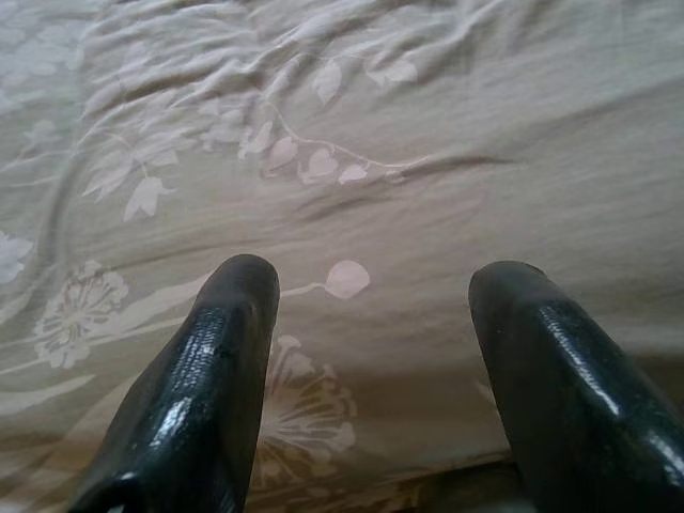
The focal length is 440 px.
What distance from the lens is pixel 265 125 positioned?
0.276 metres

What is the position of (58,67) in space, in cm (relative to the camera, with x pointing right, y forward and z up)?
(-22.9, 34.1, 15.2)

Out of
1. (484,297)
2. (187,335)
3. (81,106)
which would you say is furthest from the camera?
(81,106)

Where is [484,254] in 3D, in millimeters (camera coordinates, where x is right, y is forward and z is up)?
(69, 211, 1)

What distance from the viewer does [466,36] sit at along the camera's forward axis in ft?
0.926

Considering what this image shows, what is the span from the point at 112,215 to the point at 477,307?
24.0cm

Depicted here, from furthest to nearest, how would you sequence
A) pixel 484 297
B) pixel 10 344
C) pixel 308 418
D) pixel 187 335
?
pixel 10 344 → pixel 308 418 → pixel 484 297 → pixel 187 335

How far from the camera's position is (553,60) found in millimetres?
261

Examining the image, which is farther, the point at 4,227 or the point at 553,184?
the point at 4,227

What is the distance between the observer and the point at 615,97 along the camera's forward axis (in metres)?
0.240

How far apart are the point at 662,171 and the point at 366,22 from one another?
21.2cm

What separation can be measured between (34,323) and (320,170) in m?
0.181

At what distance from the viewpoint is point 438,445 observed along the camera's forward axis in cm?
21.2

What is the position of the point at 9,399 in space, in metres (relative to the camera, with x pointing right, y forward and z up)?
(-0.172, 0.220, -0.073)

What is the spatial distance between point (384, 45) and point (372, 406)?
0.233 m

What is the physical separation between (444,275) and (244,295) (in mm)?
148

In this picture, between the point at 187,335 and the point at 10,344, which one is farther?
the point at 10,344

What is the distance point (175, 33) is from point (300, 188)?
0.199 metres

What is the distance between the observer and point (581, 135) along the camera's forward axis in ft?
0.762

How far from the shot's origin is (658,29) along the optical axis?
0.257 m

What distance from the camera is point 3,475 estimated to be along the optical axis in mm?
215

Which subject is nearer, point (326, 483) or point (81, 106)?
point (326, 483)

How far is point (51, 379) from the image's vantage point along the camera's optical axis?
0.722 feet
